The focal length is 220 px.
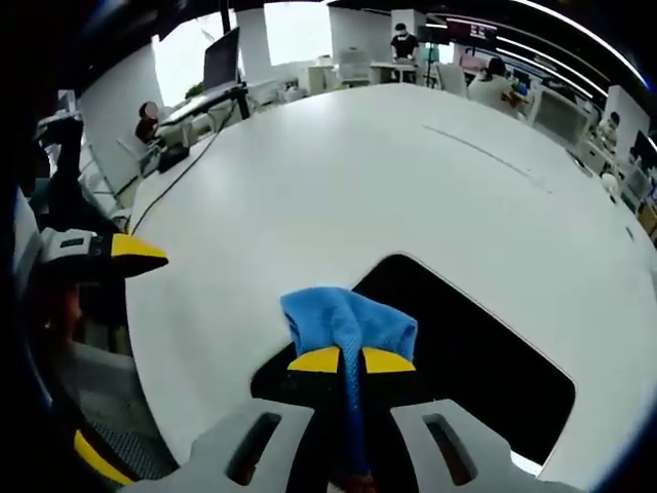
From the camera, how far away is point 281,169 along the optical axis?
28.3cm

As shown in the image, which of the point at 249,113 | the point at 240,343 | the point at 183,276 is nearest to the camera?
the point at 240,343

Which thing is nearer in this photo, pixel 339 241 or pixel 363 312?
pixel 363 312

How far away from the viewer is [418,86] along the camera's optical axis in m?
0.77

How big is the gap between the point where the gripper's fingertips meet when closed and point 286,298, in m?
0.06

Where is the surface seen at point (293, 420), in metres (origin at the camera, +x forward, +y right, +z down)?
(0.052, -0.015, 0.054)

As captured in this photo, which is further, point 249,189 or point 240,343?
point 249,189

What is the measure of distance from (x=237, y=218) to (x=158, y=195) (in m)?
0.26

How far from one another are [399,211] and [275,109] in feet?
1.95

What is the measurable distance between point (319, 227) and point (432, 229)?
109 mm

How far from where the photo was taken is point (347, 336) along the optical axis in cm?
10.9

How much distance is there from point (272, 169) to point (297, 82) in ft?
17.05

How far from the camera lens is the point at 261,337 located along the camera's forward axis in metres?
0.14

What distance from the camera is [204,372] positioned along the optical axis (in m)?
0.12

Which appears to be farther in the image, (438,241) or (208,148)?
(208,148)

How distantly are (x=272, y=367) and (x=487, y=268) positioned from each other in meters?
0.19

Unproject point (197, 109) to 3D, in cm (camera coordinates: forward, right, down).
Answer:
(49.2, -48.8, -48.2)

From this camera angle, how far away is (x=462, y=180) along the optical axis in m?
0.25

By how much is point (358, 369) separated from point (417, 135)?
0.39 metres

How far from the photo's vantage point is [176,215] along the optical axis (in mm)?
250

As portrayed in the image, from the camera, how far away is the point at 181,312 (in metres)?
0.15

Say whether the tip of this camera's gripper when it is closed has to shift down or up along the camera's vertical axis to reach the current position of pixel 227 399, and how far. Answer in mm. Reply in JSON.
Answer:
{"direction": "down", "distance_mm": 50}

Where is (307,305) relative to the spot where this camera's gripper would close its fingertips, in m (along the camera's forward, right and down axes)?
(0.002, -0.032, -0.022)

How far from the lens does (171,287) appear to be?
0.17m

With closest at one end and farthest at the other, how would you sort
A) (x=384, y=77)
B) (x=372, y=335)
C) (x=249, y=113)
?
(x=372, y=335) → (x=249, y=113) → (x=384, y=77)

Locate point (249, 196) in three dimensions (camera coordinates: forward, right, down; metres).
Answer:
(0.250, -0.116, -0.069)

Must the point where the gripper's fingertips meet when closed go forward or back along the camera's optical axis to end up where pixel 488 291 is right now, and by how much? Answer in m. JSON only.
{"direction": "forward", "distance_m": 0.023}
